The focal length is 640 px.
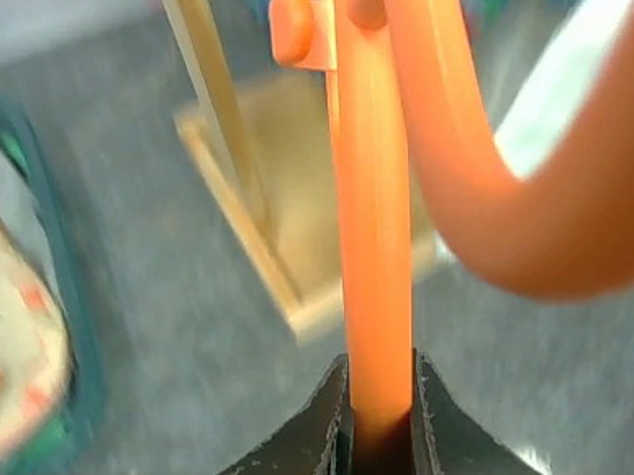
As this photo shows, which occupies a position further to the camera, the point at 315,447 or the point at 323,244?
the point at 323,244

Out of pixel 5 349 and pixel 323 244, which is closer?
pixel 5 349

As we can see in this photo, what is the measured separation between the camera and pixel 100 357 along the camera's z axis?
57.8 centimetres

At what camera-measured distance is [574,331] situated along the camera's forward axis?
0.561 metres

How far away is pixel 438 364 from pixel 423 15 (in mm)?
509

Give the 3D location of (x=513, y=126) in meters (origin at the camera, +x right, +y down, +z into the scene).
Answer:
(0.109, -0.061, 0.351)

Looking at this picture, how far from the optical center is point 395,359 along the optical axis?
0.109 m

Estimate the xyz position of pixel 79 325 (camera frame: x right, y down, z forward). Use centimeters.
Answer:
(-18.3, 6.9, 51.9)

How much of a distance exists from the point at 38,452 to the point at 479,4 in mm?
426

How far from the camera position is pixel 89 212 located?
25.00 inches

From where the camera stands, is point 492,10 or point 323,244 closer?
point 492,10

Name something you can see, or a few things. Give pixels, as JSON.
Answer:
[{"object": "hanger", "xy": [369, 217]}]

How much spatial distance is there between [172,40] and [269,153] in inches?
6.88

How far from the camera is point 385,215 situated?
0.347 ft

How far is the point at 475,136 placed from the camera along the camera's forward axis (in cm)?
6.8

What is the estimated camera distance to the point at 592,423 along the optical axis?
0.527m

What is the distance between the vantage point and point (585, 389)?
539mm
